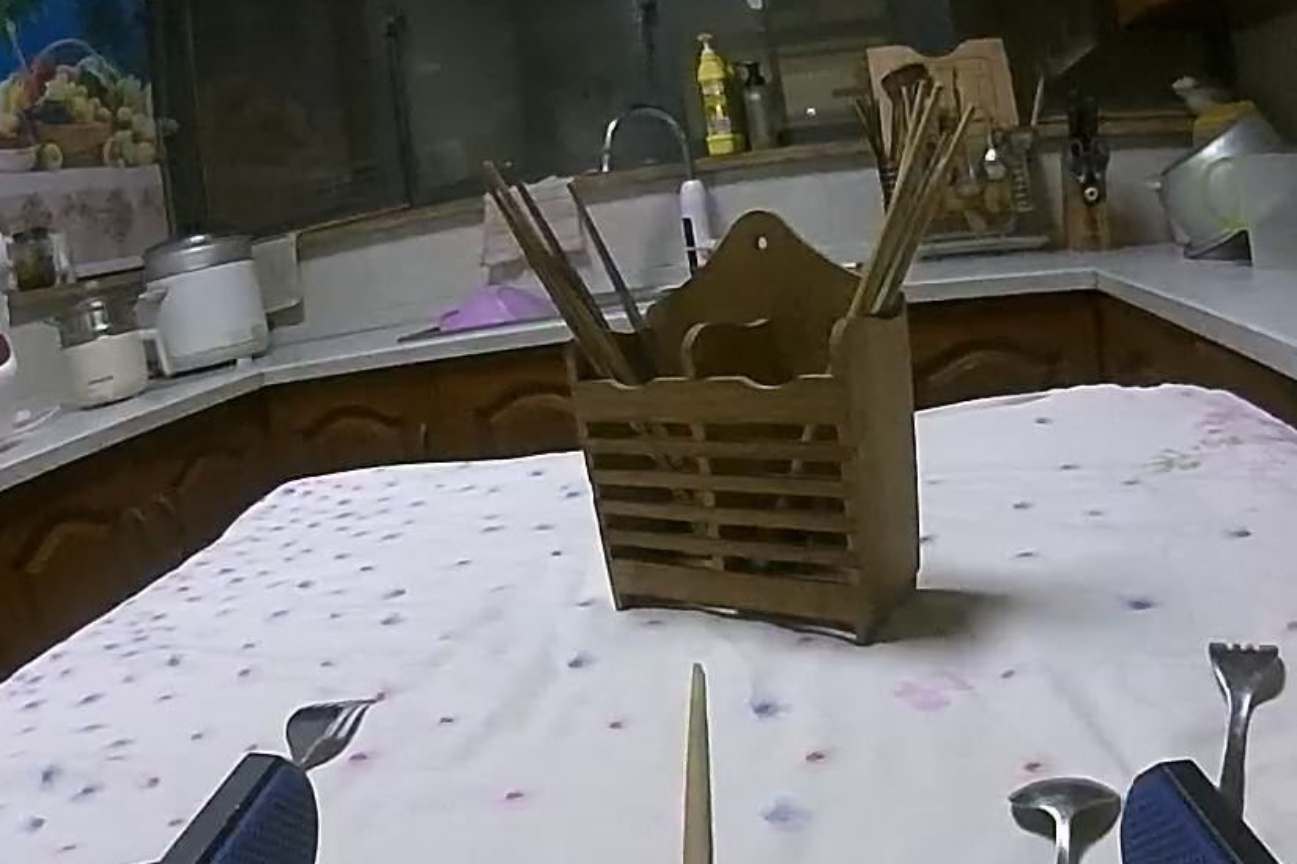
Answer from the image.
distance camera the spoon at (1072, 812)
approximately 0.267 m

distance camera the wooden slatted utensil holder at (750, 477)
approximately 0.421 m

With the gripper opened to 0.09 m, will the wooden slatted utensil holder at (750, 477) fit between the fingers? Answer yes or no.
no

